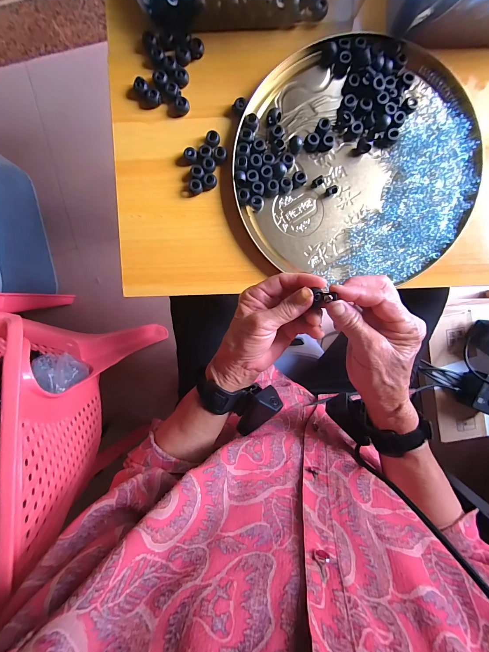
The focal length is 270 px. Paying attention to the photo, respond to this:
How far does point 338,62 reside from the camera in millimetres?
324

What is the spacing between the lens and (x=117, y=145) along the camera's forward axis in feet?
1.104

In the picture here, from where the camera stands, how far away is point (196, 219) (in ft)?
1.147

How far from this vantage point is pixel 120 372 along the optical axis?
930mm

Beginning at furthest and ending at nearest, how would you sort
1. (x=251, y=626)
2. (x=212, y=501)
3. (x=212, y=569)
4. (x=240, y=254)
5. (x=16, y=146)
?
(x=16, y=146), (x=240, y=254), (x=212, y=501), (x=212, y=569), (x=251, y=626)

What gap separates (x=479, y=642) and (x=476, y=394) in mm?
478

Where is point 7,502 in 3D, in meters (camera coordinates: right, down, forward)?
(-0.196, 0.146, 0.219)

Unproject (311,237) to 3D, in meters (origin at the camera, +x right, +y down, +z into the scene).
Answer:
(0.086, -0.114, 0.348)

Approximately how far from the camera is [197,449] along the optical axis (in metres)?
0.335

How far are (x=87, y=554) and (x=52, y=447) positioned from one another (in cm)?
15.9

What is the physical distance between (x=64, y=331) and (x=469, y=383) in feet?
2.830

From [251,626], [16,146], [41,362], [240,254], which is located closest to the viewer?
[251,626]

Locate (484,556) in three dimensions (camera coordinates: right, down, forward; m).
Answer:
(0.236, 0.226, 0.270)

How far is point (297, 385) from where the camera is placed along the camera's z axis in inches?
18.58

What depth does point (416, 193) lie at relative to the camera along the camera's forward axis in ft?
1.106

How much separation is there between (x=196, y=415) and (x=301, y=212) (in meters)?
0.283

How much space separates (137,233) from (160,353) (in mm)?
748

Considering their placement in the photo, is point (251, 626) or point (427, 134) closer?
point (251, 626)

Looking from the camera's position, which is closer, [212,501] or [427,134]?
[212,501]

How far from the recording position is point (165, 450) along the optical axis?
32.9cm

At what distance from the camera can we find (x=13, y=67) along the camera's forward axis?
760mm

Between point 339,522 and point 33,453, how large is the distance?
1.010ft

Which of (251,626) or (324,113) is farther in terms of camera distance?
(324,113)
